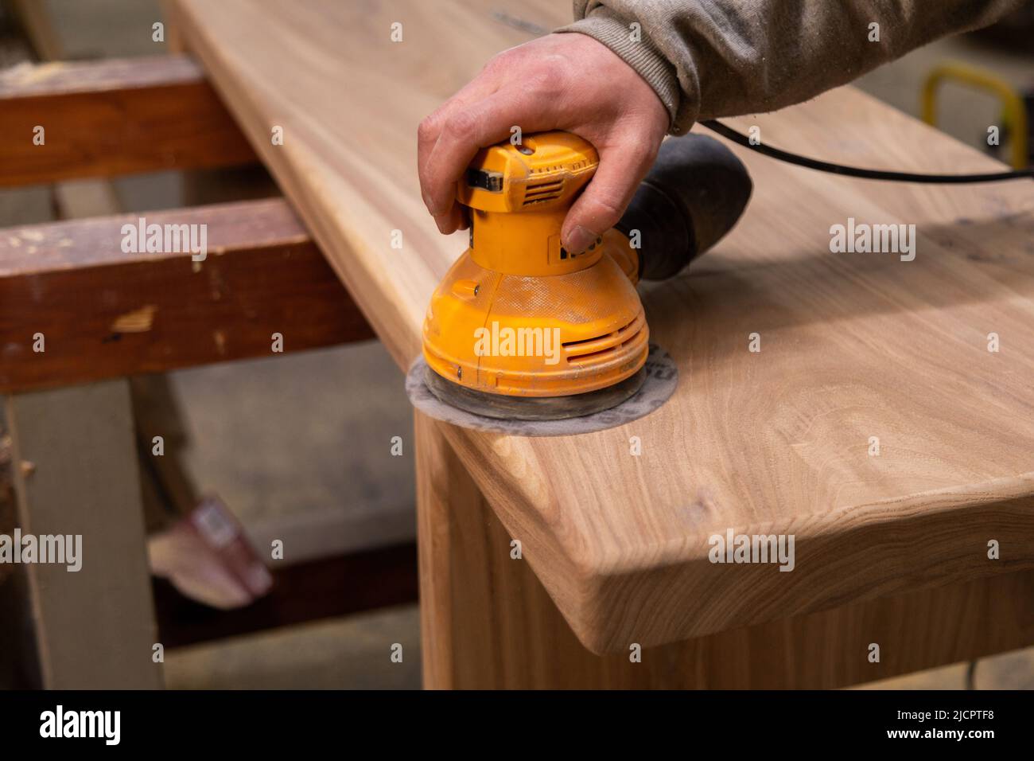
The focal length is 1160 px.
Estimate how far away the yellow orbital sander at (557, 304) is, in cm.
73.9
